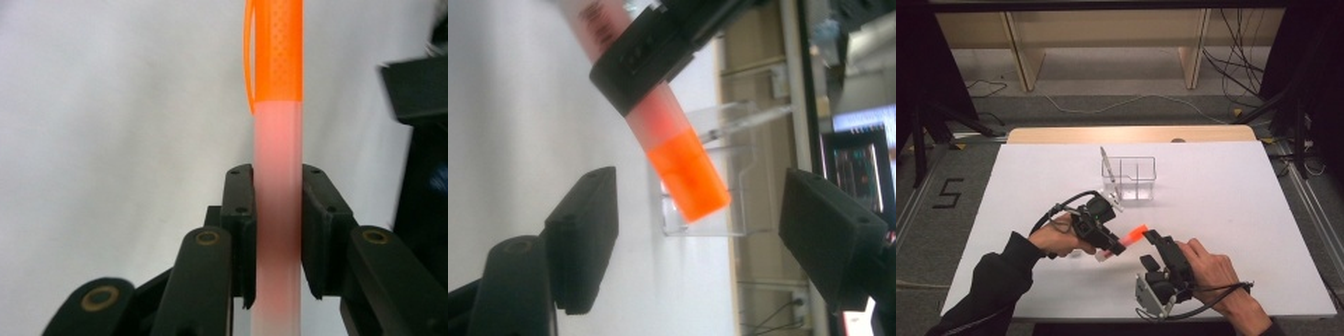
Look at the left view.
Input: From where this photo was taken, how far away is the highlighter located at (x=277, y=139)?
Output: It's 8.3cm away.
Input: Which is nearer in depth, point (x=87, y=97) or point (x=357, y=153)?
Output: Point (x=87, y=97).
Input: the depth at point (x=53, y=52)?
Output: Around 17.7cm.
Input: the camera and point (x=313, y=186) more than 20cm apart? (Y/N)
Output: N
